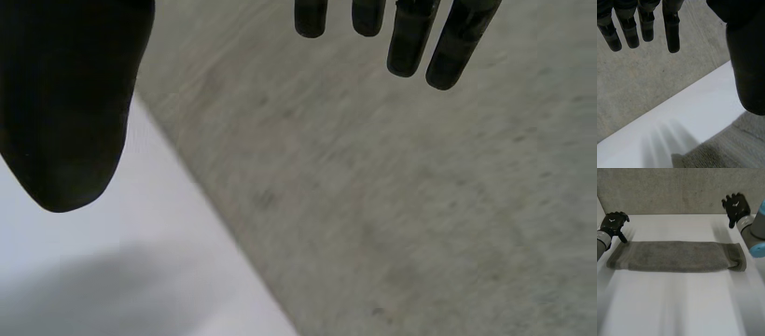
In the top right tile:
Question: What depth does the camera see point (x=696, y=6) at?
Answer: Approximately 52.8 cm.

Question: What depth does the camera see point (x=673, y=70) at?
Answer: Approximately 51.6 cm.

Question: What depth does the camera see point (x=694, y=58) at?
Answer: Approximately 54.2 cm.

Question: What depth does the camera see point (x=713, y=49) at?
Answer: Approximately 56.9 cm.

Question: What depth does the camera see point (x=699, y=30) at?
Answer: Approximately 54.0 cm.

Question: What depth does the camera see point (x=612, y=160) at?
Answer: Approximately 30.5 cm.

